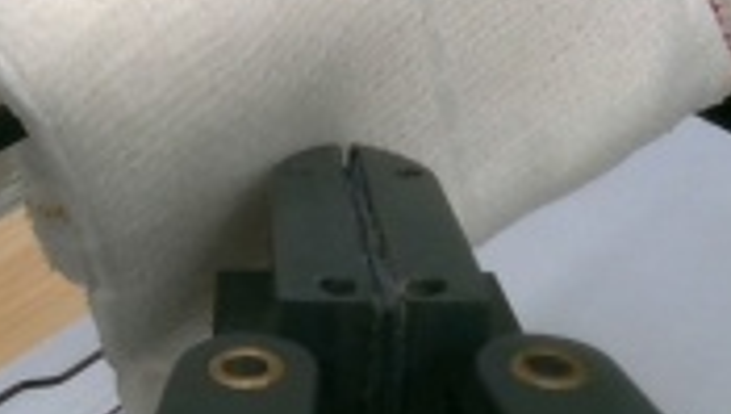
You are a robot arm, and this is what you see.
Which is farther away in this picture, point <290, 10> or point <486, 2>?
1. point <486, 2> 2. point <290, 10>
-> 1. point <486, 2>
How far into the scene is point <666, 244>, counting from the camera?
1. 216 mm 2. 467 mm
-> 2. 467 mm
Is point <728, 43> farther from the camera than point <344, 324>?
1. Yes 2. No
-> 1. Yes
